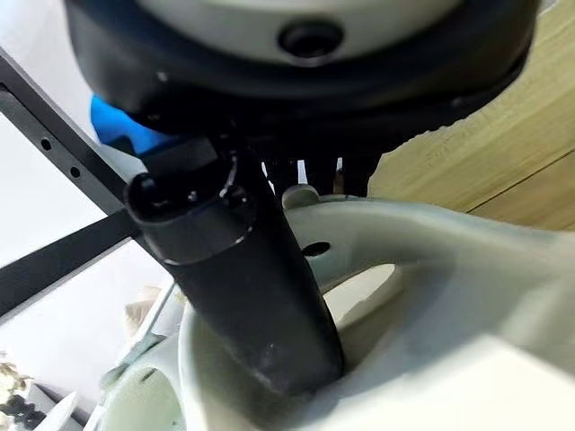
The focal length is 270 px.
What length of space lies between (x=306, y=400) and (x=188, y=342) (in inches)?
1.54

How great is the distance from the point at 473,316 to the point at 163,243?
7.1 cm

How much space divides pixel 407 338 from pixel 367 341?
0.01m

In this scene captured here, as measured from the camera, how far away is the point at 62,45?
0.21 meters

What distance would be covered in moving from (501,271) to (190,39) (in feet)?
0.26

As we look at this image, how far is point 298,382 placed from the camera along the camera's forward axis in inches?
3.05

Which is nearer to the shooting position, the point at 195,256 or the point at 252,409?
the point at 195,256

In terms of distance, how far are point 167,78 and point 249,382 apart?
0.08 meters

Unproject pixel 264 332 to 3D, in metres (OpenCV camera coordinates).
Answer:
(-0.005, 0.028, 0.068)

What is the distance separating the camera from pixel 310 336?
70mm

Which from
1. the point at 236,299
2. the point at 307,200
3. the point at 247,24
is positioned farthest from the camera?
the point at 307,200

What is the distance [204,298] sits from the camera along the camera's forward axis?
2.42 inches

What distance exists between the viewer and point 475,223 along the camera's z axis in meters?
0.07

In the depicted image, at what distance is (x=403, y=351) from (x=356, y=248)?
33 mm

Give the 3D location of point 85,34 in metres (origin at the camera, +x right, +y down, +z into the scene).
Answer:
(-0.033, -0.031, 0.045)

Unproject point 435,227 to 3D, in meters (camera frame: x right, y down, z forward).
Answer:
(0.038, 0.001, 0.069)

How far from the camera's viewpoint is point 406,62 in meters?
0.05

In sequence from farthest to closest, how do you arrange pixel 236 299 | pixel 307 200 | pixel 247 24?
1. pixel 307 200
2. pixel 236 299
3. pixel 247 24

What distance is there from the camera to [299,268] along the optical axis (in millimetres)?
66

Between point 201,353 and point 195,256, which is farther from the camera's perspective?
point 201,353

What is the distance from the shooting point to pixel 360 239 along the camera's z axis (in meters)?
0.09

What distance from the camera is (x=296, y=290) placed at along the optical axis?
65 mm

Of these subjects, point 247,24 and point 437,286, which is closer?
point 247,24
